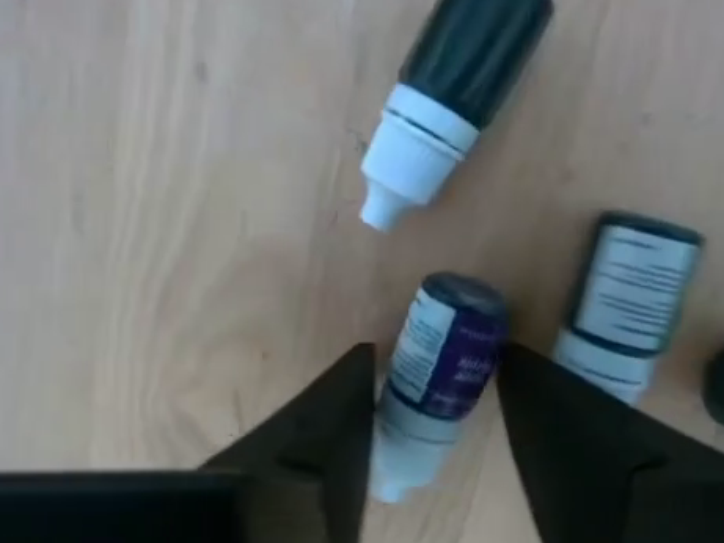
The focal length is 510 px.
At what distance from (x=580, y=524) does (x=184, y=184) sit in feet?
0.308

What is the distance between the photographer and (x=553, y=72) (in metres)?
0.088

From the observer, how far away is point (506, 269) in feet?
0.322

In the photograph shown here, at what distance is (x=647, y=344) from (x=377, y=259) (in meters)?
0.053

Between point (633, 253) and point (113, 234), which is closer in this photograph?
point (633, 253)

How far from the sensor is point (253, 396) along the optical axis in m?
0.116

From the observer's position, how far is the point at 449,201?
3.83 inches

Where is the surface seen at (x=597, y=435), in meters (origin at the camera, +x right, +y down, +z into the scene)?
(0.031, 0.022, 0.066)

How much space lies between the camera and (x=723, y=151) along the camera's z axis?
0.086 meters

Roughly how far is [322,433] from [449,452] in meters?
0.053

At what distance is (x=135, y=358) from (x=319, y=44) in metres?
0.080

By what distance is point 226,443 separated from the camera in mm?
121

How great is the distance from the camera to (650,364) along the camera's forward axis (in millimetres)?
92

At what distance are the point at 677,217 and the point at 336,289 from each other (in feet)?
0.218

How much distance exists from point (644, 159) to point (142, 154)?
0.321 ft

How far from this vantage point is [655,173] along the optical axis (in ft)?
0.291

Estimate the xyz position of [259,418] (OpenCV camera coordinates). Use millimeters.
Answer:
(-23, 34, 117)

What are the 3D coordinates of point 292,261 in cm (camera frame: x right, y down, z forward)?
(-1.4, -0.2, 10.6)

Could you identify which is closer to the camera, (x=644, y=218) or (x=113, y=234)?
(x=644, y=218)

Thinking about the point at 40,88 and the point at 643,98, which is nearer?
the point at 643,98

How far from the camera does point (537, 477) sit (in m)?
0.084
